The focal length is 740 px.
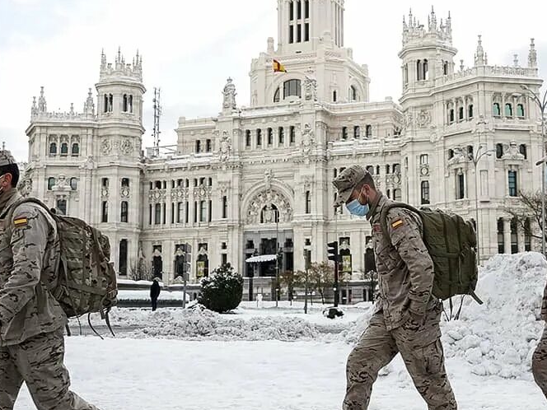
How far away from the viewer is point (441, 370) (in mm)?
5587

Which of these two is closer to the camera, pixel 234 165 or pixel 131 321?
pixel 131 321

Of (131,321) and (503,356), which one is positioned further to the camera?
(131,321)

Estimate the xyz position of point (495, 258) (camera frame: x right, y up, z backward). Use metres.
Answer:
(4.79, -1.16, -15.71)

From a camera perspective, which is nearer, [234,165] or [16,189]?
[16,189]

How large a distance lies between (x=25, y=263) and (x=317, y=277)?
157 feet

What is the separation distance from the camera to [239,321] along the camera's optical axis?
22.2 meters

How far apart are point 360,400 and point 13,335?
2.59 meters

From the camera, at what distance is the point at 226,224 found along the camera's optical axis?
7976 cm

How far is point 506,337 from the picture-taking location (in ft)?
37.7

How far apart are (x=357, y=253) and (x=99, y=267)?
68401 mm

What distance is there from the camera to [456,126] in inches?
2620

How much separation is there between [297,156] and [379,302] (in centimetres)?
7098

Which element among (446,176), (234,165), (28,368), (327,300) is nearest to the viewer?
(28,368)

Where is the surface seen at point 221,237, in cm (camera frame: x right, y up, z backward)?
(-554, -349, -8042)

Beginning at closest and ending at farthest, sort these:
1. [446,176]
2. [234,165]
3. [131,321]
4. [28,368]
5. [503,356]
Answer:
[28,368]
[503,356]
[131,321]
[446,176]
[234,165]

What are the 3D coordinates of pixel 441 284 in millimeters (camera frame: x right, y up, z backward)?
(1289, -612, -5634)

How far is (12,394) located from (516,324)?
8.72 meters

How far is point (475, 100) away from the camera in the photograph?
65.4 metres

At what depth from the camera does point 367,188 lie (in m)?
6.04

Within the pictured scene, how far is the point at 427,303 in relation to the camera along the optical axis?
5.54 metres

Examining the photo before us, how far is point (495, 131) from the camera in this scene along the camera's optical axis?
64.6 meters

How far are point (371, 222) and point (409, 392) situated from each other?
461cm
